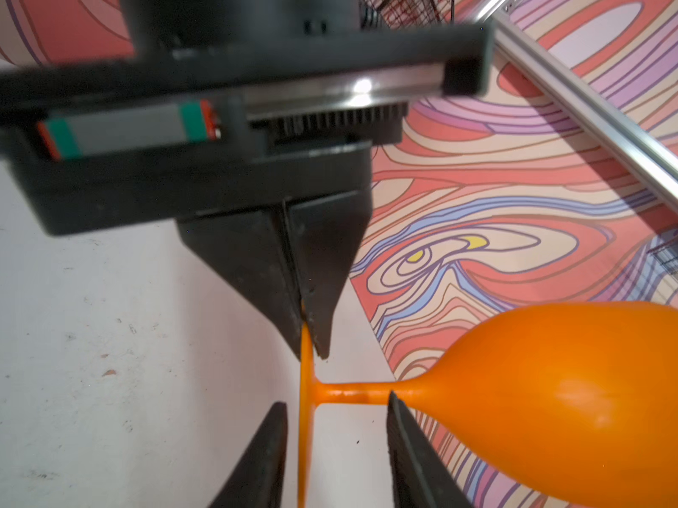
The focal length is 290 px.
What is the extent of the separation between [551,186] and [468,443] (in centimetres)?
49.0

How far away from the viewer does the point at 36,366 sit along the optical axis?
0.578ft

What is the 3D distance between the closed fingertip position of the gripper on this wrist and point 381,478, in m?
0.332

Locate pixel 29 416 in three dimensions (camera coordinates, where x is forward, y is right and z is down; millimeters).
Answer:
(163, -182, 90)

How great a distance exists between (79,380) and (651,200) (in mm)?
646

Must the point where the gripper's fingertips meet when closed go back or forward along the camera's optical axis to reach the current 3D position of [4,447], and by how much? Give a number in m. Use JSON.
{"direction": "forward", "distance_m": 0.056}

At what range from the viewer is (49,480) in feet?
0.513

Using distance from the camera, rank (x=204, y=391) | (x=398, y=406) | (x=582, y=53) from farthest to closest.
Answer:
(x=582, y=53)
(x=204, y=391)
(x=398, y=406)

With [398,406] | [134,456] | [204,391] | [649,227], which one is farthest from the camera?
[649,227]

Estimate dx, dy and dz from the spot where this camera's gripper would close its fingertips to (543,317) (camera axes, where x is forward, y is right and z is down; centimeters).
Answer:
(0.3, 7.2, -3.0)

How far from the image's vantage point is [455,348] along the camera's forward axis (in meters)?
0.108

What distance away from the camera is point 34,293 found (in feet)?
0.640

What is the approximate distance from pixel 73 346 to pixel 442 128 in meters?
0.608

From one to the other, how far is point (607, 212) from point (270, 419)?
0.534m

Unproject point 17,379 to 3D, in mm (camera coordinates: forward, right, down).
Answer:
(167, -195, 71)

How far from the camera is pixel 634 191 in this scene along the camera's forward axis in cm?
40.4

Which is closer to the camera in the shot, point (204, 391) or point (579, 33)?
point (204, 391)

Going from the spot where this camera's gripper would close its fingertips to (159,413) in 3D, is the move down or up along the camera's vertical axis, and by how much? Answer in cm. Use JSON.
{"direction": "down", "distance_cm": 6.3}

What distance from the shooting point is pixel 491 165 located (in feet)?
1.668

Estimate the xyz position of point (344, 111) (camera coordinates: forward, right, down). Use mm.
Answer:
(61, 1, -29)

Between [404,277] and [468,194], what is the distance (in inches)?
7.30

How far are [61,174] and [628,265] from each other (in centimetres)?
56.6

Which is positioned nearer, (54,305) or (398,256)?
(54,305)

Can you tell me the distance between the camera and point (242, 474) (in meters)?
0.064

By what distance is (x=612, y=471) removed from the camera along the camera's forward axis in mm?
80

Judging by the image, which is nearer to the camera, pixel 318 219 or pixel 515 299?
pixel 318 219

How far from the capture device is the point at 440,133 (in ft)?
1.849
